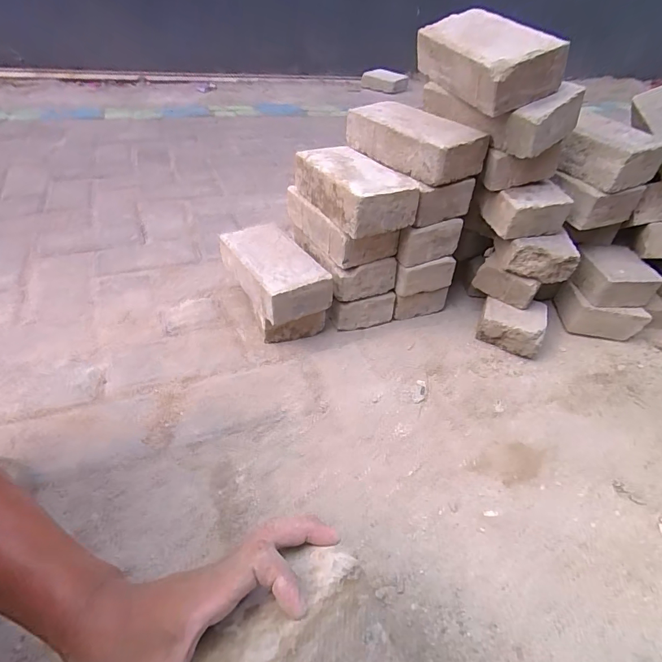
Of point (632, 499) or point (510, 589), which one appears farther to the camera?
point (632, 499)

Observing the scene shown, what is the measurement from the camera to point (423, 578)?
1.444ft

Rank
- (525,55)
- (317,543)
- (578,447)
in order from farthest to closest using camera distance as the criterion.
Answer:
(578,447) > (525,55) > (317,543)

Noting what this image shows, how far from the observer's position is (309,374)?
2.119 feet

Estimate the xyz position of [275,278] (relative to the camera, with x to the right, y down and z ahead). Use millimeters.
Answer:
(-82, -78, 621)

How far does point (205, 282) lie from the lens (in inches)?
31.05

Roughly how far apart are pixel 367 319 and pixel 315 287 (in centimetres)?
13.9

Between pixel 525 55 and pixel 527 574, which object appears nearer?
pixel 527 574

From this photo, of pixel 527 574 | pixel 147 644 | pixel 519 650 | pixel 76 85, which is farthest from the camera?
pixel 76 85

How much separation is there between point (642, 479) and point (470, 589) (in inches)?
11.40

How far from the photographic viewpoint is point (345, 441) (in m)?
0.568

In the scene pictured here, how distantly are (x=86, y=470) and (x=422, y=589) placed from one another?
0.408 meters

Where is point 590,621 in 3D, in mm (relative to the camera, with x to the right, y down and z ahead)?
(260, 291, 419)

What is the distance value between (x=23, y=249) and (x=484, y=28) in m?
0.892

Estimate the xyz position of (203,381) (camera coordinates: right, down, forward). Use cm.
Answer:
(-18.8, 7.5, 61.8)

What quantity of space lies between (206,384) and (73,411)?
17.3 cm

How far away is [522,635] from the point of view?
40.8 centimetres

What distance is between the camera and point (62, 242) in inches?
34.50

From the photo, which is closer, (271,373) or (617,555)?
(617,555)

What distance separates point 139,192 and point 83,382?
0.680 meters

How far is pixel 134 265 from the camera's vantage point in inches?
31.98

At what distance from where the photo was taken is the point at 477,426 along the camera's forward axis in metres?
0.601

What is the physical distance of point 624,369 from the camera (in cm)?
70.4
